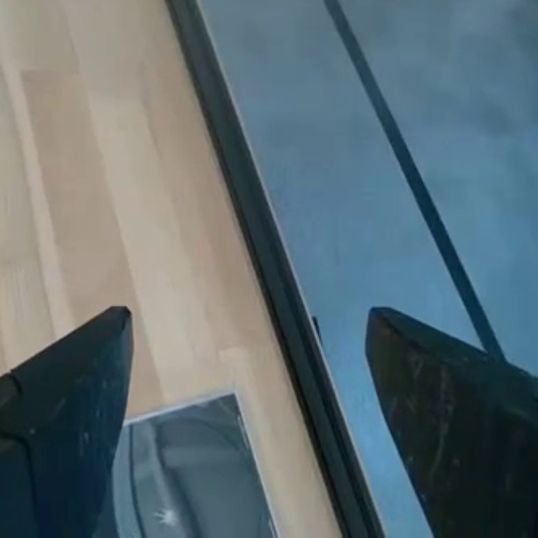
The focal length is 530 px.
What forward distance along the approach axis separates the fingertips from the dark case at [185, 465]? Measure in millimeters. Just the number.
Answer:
173
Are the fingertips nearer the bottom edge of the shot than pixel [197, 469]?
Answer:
No
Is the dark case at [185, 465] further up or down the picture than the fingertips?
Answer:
Down
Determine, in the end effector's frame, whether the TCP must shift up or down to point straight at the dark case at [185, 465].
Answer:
down
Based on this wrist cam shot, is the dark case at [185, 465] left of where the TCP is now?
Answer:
Yes
